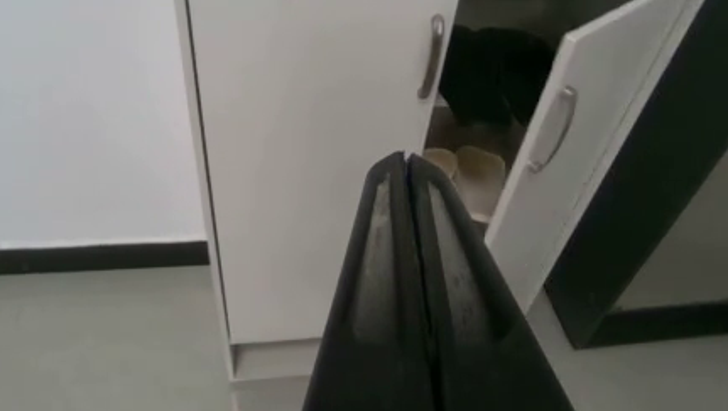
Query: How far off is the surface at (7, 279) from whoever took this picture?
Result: 1117 mm.
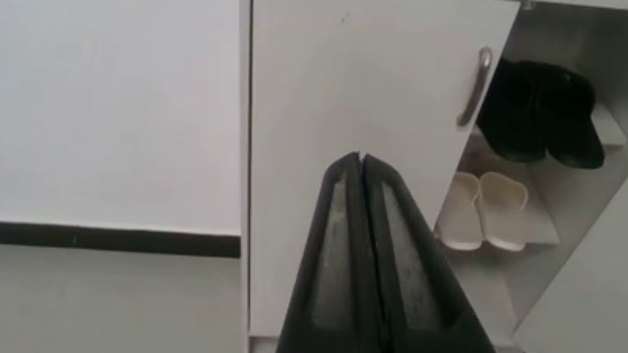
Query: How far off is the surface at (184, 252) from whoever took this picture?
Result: 1195 mm.
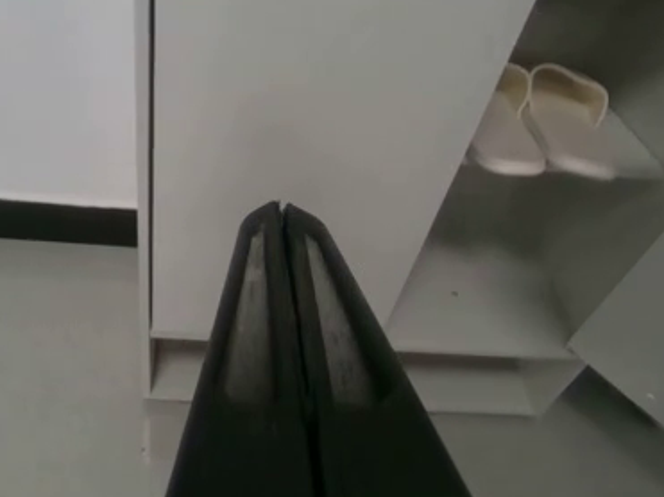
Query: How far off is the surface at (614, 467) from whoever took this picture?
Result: 841 mm.
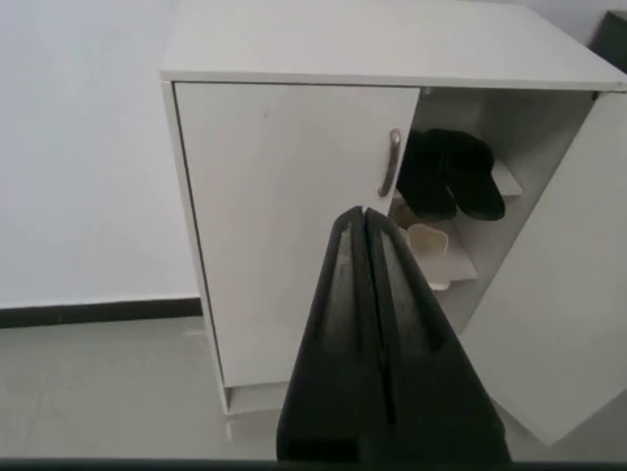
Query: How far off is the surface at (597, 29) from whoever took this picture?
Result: 740 mm.
